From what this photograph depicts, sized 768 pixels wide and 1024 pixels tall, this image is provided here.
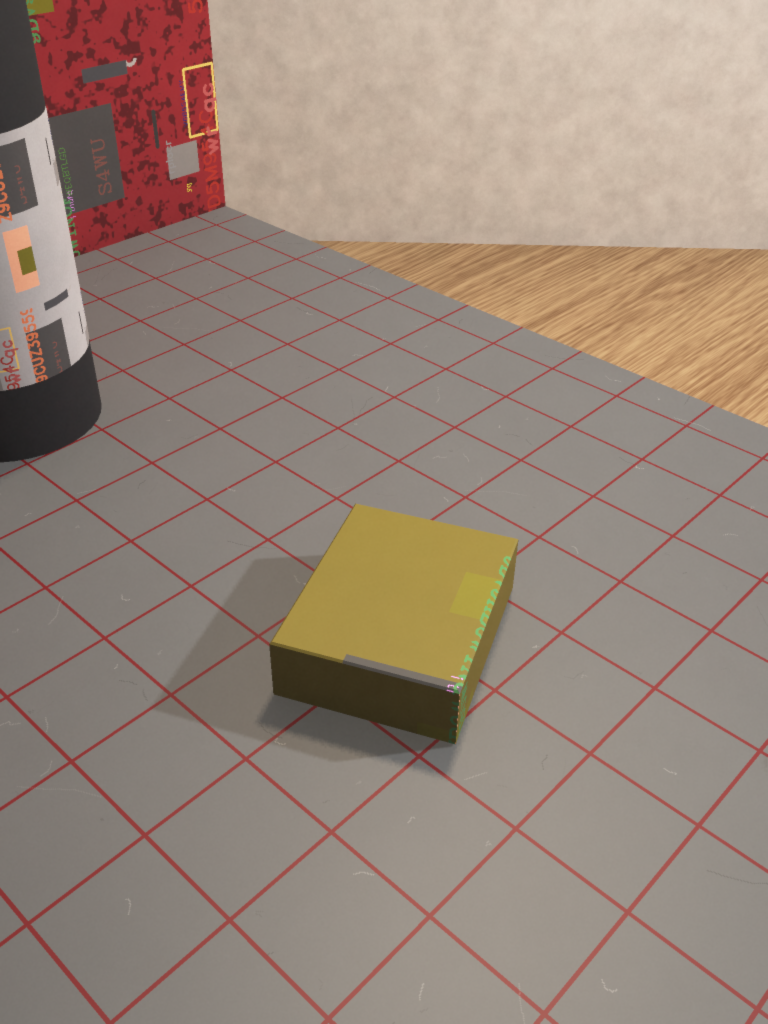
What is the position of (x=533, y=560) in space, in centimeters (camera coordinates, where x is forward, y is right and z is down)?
(44.5, 6.6, 2.1)

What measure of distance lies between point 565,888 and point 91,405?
0.340 m

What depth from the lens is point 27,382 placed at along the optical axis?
18.91 inches

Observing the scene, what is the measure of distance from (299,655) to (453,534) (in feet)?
0.292

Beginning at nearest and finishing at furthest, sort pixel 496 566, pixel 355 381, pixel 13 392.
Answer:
1. pixel 496 566
2. pixel 13 392
3. pixel 355 381

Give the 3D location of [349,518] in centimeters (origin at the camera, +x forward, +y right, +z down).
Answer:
(42.1, -1.4, 0.3)

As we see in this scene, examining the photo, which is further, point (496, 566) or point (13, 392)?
point (13, 392)

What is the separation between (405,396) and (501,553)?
0.568 feet

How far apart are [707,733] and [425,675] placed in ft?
0.354

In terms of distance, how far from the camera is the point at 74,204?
0.696 meters

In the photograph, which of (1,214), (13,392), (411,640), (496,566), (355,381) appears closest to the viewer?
(411,640)

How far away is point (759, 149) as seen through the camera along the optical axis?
2646 millimetres

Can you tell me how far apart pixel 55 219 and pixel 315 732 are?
0.871 feet

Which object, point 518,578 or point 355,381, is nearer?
point 518,578

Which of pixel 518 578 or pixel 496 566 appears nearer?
pixel 496 566

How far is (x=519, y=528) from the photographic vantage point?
18.22 inches

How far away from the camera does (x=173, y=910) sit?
1.021ft

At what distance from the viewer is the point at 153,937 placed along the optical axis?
0.997 ft

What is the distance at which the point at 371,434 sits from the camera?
0.524 metres

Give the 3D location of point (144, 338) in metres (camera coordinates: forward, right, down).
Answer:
(0.604, -0.143, -0.104)

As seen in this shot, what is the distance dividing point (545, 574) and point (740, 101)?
2.535 meters

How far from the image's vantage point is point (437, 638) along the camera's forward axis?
1.201 ft

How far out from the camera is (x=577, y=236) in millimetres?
2803
